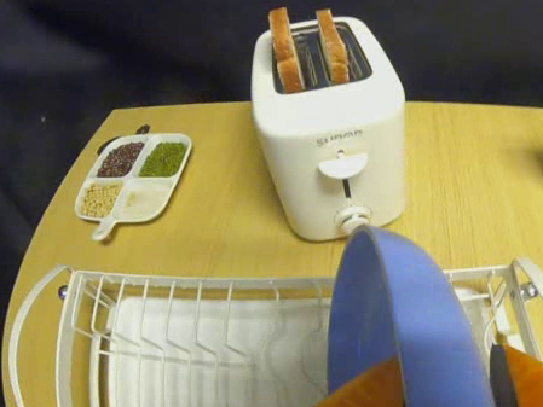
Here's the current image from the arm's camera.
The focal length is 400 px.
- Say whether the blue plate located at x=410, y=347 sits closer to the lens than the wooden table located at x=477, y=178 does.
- yep
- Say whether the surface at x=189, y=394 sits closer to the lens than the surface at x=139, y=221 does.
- yep
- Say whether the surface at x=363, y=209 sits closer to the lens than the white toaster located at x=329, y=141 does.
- nope
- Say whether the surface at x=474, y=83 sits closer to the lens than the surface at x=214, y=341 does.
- nope
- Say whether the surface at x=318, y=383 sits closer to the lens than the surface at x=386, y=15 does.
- yep
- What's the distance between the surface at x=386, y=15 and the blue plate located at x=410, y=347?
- 51.7 cm
